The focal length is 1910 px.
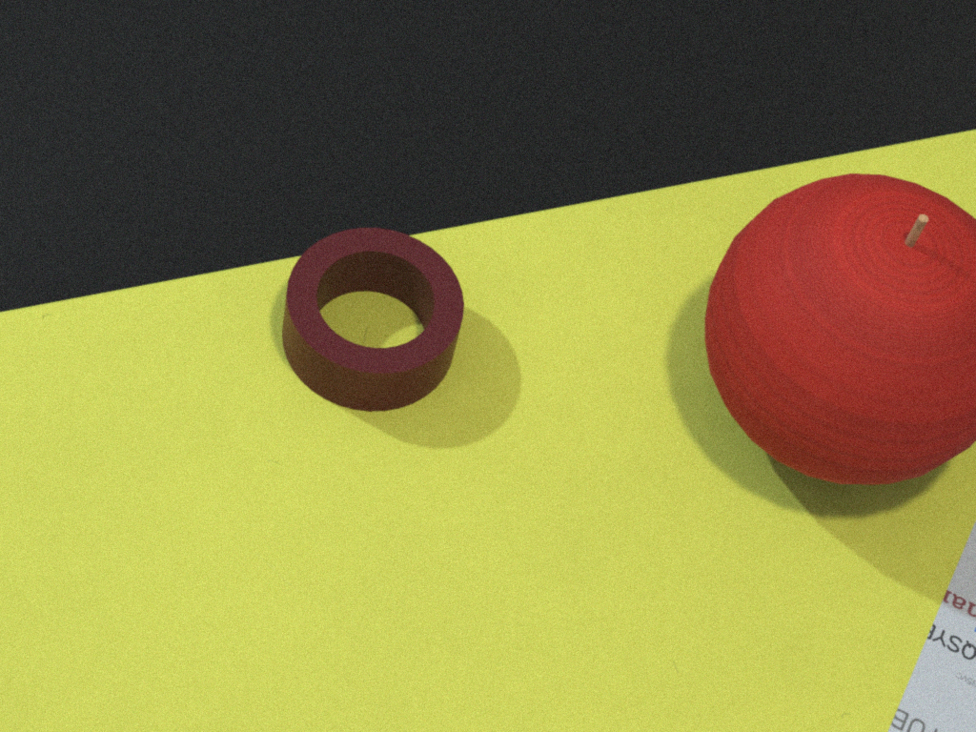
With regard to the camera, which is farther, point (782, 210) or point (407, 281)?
point (407, 281)

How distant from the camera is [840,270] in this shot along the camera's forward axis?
47.4 cm

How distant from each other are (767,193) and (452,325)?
0.408 ft

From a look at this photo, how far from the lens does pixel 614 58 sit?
1.77 m

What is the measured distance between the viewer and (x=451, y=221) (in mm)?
1638

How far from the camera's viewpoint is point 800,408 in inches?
18.90

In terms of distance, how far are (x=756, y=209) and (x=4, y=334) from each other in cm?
22.5

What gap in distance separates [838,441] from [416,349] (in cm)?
11.3

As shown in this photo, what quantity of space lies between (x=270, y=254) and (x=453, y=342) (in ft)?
3.59

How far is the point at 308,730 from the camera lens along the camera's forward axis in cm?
46.4

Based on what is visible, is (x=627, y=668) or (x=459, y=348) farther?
(x=459, y=348)

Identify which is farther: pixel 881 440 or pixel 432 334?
pixel 432 334

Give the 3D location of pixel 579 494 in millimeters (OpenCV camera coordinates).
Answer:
(25, 34, 513)

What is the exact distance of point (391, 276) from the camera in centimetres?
53.2

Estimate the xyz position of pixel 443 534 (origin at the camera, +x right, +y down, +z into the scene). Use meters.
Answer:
(-0.012, 0.044, 0.500)

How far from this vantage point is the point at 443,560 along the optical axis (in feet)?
1.62

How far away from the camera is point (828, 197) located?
490mm

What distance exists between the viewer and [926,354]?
470 millimetres

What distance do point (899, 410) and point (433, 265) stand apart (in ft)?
0.44

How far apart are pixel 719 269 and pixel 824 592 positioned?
0.297 ft

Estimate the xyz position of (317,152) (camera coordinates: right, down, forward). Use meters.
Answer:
(-0.148, -0.186, 1.658)
